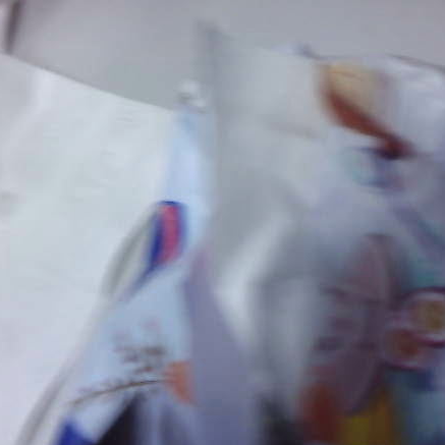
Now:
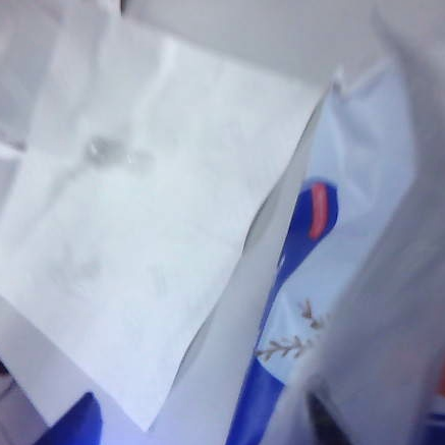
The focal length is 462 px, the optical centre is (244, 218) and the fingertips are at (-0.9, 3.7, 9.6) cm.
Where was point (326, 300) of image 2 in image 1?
[150, 331]
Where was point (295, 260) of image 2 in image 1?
[132, 290]
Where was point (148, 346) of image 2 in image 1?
out of view
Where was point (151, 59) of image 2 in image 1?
[23, 94]
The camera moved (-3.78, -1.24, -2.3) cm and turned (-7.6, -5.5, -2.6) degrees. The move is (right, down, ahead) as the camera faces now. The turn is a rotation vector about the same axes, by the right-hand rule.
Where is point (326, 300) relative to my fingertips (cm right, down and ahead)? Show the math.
In image 1: (150, 331)
Lens distortion: small
Corrected for the turn = (150, 331) rotated by (7.6, 5.5, 2.6) degrees = (194, 263)
Shift in x = 194 - 326 = -132 px
Pixels from centre = 194 - 244 = -50 px
Depth = (focal length * move right - pixels from centre * move ahead) / shift = (462 * (-3.78) - (-50) * (-2.3)) / (-132) = (-1746.36 - 115) / (-132) = -1861.36 / (-132) = 14.1 cm
Right of the camera = (x - centre x) * depth / focal length = (326 - 244) * 14.1 / 462 = 2.5 cm
Down from the camera = (y - centre y) * depth / focal length = (300 - 218) * 14.1 / 462 = 2.5 cm
Offset = (right, down, depth) - fingertips = (2.5, 2.5, 14.1) - (-0.9, 3.7, 9.6) = (3.4, -1.2, 4.5) cm
If I closed now, would that point be between the fingertips? no
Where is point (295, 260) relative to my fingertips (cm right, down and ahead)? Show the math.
In image 1: (132, 290)
Lens distortion: small
Corrected for the turn = (132, 290) rotated by (7.6, 5.5, 2.6) degrees = (177, 223)
Shift in x = 177 - 295 = -118 px
Pixels from centre = 177 - 244 = -67 px
Depth = (focal length * move right - pixels from centre * move ahead) / shift = (462 * (-3.78) - (-67) * (-2.3)) / (-118) = (-1746.36 - 154.1) / (-118) = -1900.46 / (-118) = 16.1 cm
Right of the camera = (x - centre x) * depth / focal length = (295 - 244) * 16.1 / 462 = 1.8 cm
Down from the camera = (y - centre y) * depth / focal length = (260 - 218) * 16.1 / 462 = 1.5 cm
Offset = (right, down, depth) - fingertips = (1.8, 1.5, 16.1) - (-0.9, 3.7, 9.6) = (2.7, -2.2, 6.5) cm
If I closed now, would that point be between the fingertips? no
